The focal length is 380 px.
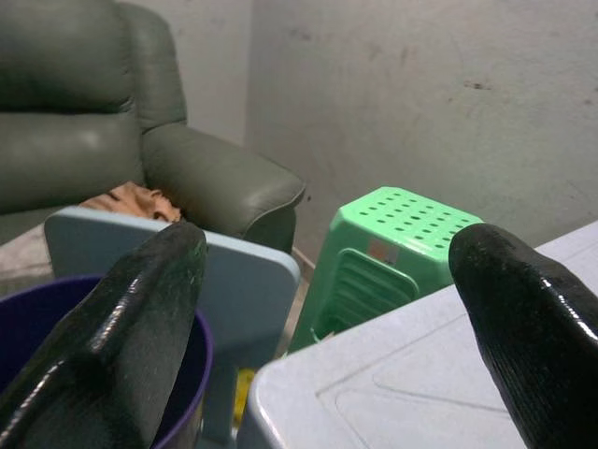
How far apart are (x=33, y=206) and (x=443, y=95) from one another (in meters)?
1.010

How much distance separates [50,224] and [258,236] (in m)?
0.396

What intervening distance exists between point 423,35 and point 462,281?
0.952m

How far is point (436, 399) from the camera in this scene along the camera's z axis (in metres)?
0.199

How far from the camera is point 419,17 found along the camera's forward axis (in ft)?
2.932

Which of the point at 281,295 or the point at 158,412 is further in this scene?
the point at 281,295

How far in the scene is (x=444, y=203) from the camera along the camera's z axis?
3.020 ft

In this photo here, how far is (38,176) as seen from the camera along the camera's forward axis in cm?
90.1

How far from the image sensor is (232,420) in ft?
1.989

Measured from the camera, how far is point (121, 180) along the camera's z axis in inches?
40.20

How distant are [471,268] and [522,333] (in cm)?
2.1

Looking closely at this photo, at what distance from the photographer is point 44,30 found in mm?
878

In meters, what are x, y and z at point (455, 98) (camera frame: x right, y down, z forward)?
(0.356, -0.281, 0.861)

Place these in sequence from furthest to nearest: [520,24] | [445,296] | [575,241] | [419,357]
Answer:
[520,24] → [575,241] → [445,296] → [419,357]

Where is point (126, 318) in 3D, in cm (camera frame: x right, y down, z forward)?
(-2.8, 1.6, 6.1)

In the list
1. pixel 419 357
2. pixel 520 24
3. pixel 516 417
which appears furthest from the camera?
pixel 520 24

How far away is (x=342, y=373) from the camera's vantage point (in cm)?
20.3

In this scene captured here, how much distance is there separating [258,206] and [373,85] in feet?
1.598

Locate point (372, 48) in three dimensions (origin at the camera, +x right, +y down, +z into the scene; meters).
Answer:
(0.195, -0.463, 1.008)

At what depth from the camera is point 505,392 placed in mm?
79

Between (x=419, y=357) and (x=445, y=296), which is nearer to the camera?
(x=419, y=357)

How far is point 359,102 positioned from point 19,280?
90.4cm

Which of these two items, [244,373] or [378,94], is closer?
[244,373]
